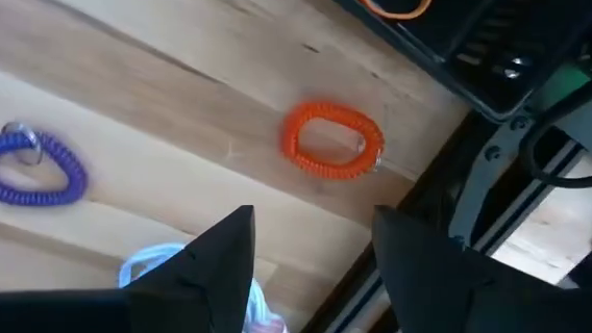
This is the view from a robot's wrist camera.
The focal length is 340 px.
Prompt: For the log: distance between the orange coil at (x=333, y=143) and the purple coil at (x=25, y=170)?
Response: 17 centimetres

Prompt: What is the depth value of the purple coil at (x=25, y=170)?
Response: 18 centimetres

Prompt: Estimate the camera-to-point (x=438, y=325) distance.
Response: 7 centimetres

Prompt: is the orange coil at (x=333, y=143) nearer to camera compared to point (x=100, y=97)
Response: no

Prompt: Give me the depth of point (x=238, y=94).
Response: 18 centimetres

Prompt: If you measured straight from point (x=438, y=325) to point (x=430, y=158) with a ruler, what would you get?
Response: 17 centimetres

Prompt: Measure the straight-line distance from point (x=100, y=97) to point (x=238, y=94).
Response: 7 centimetres

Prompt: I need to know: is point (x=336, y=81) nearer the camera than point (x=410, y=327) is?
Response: no

